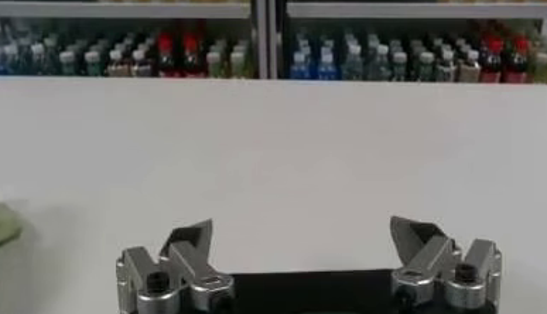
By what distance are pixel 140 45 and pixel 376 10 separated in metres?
0.702

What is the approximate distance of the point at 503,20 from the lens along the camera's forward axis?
148.0cm

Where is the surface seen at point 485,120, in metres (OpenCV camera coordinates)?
(0.218, -0.037, 0.464)

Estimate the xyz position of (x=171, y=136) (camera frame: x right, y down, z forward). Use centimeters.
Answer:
(-9.4, -1.9, 44.9)

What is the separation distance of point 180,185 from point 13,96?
28.0 centimetres

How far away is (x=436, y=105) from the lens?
502 mm

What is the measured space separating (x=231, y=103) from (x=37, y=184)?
0.672 feet

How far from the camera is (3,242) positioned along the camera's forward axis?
32.0cm

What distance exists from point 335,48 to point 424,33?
0.320 metres

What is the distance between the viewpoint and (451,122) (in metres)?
0.463

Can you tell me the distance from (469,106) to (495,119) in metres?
0.037

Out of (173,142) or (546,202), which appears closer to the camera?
(546,202)

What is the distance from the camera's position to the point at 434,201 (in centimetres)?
34.6

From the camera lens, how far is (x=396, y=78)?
4.422ft

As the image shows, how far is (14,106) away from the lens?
51.4 centimetres

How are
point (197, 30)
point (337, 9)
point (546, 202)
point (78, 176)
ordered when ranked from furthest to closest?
point (197, 30)
point (337, 9)
point (78, 176)
point (546, 202)

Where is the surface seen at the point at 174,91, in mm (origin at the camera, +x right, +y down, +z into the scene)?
(-111, -75, 544)

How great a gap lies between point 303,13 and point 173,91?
32.03 inches

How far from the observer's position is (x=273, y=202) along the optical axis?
1.152 feet

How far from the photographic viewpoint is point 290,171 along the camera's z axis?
0.389 metres

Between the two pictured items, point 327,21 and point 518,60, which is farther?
point 327,21

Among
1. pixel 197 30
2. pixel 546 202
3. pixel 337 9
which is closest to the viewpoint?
pixel 546 202

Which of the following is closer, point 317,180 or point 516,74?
point 317,180
